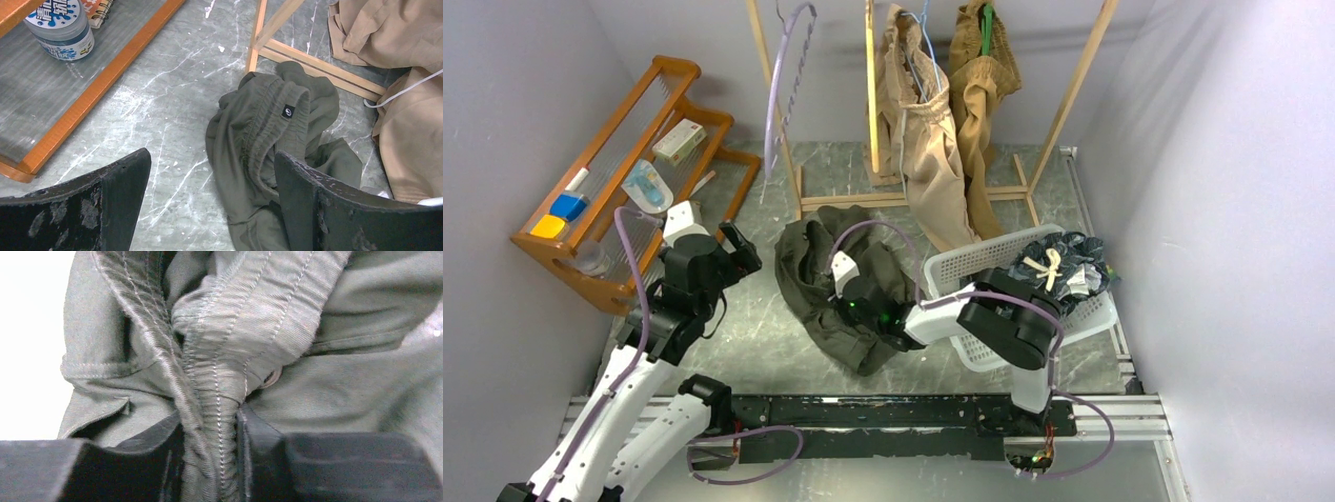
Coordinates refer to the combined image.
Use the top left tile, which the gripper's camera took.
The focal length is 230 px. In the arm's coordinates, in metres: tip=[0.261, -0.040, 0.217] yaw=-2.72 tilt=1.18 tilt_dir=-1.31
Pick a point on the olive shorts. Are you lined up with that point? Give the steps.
Olive shorts: at (272, 125)
Where the gripper would land if lowered straight down: (167, 171)
Error right in the picture ≈ 0.119 m
Error up in the picture ≈ 0.057 m
Picture right, in the arm's axes = (cos(yaw), sin(yaw)) = (cos(-2.72), sin(-2.72)) = (-0.912, -0.409)
Picture up, in the arm's axes = (-sin(yaw), cos(yaw)) = (0.409, -0.912)
Move = error right · picture right + error up · picture up = 0.119 · (-0.912, -0.409) + 0.057 · (0.409, -0.912) = (-0.085, -0.101) m
New position = tip + move = (0.261, -0.040) + (-0.085, -0.101) = (0.176, -0.141) m
Distance to move = √((-0.085)² + (-0.101)²) = 0.132 m
Lined up (within 0.02 m)? 0.132 ≥ 0.02, so no
